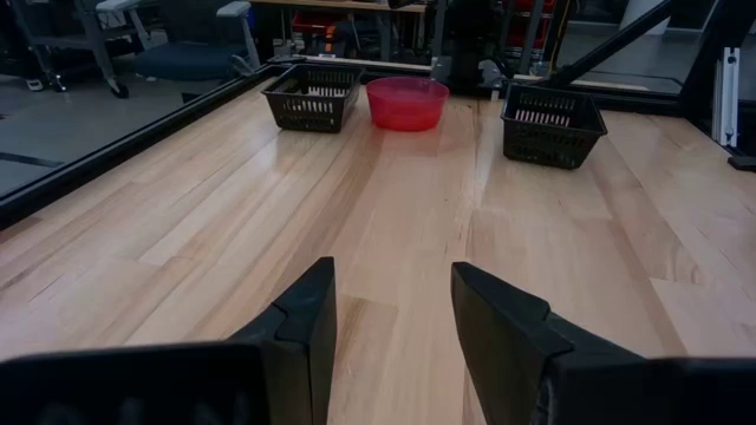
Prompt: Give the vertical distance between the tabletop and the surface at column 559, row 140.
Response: 3.8 cm

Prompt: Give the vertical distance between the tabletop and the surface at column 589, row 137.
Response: 4.6 cm

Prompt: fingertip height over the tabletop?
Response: 12.6 cm

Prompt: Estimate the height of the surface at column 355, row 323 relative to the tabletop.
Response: 0.0 cm

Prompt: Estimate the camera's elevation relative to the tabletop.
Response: 20.3 cm

